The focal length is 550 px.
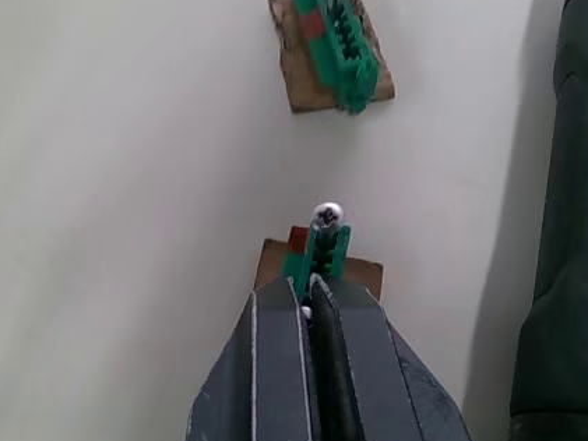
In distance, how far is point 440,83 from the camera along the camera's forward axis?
0.16 metres

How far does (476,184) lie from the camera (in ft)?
0.46

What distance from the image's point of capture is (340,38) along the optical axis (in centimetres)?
14.6

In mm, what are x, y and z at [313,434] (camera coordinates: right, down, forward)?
(2, 24, 61)

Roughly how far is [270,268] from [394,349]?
4.5cm

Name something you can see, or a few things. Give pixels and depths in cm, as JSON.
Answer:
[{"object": "small green screw holder", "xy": [316, 250], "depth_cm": 10.7}]

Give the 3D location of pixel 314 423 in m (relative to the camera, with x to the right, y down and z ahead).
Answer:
(0.002, 0.024, 0.062)

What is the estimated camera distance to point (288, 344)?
0.07 metres

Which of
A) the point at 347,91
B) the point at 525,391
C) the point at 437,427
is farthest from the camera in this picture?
the point at 347,91

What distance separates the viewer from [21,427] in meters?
0.11

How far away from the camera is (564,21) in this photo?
0.15 metres

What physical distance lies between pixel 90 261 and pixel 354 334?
81 mm

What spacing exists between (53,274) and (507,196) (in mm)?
114

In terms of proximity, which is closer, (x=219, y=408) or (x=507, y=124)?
(x=219, y=408)

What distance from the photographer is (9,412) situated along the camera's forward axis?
114mm

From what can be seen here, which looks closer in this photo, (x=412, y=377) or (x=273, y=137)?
(x=412, y=377)

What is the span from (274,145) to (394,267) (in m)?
0.05

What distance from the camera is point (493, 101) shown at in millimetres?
154
